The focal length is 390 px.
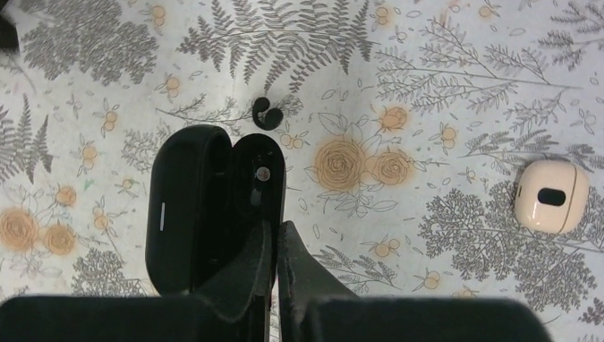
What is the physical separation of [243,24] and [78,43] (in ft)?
0.470

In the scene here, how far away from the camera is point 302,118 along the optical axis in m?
0.317

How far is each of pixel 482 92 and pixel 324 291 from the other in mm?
282

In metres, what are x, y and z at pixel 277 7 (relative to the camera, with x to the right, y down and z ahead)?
(-0.020, -0.131, 0.314)

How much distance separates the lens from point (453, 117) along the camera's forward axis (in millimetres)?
314

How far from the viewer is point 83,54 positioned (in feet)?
1.046

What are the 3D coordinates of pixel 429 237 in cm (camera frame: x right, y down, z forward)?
(10.2, 5.4, 31.8)

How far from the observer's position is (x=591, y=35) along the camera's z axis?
1.015 ft

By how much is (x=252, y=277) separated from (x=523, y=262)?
30.0 cm

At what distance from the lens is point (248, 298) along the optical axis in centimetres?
7.4

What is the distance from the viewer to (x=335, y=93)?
0.315 meters

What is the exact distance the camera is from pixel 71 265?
326 millimetres

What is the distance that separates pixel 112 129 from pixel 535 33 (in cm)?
34.8

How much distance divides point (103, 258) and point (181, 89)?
0.162 m

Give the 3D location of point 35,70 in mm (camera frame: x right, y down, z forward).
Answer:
(-231, -87, 320)

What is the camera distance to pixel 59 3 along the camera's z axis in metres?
0.318

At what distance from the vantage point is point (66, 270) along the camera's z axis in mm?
326

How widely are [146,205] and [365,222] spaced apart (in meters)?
0.185
